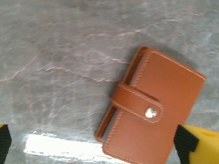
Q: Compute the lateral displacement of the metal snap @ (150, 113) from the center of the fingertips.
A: 0.052 m to the right
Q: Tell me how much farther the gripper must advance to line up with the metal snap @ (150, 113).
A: ~0.052 m
